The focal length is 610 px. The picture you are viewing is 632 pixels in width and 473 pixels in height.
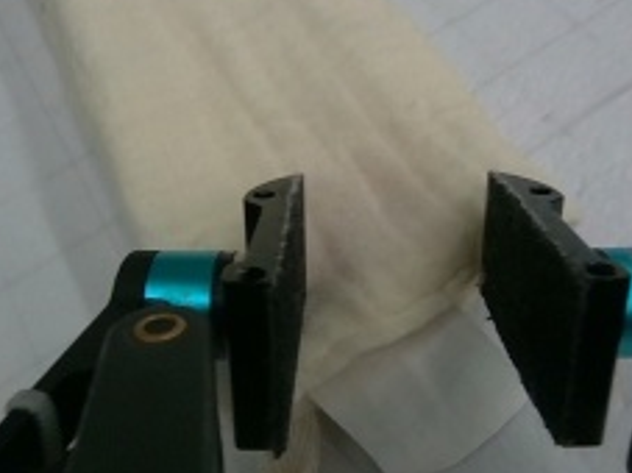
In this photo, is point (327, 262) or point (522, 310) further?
point (327, 262)

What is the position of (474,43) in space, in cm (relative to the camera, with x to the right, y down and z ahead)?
(3.9, -4.7, 14.5)

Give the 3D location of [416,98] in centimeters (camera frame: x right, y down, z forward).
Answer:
(2.1, -2.9, 12.4)

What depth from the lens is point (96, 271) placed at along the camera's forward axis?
130mm

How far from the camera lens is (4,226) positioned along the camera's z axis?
0.451 ft

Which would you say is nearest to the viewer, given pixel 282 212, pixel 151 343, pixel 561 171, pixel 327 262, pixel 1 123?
pixel 151 343

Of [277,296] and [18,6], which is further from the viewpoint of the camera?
[18,6]

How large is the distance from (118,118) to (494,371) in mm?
94

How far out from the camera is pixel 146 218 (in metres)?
0.119

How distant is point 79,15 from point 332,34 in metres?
0.066

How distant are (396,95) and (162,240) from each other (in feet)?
0.183

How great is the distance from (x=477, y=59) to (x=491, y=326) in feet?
0.235

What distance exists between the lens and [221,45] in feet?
0.473

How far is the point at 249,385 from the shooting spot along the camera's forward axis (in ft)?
0.237

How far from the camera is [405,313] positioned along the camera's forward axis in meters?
0.102

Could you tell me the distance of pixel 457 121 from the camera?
0.394ft

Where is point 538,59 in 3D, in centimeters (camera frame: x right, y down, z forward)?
(5.3, -4.2, 14.1)

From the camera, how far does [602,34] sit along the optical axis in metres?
0.142

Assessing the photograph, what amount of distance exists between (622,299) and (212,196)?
7.9 centimetres

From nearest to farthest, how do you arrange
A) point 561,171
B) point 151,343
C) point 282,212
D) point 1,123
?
point 151,343 → point 282,212 → point 561,171 → point 1,123

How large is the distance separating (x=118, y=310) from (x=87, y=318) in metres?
0.054

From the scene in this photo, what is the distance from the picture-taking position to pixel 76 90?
0.147 m

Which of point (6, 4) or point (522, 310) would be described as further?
point (6, 4)
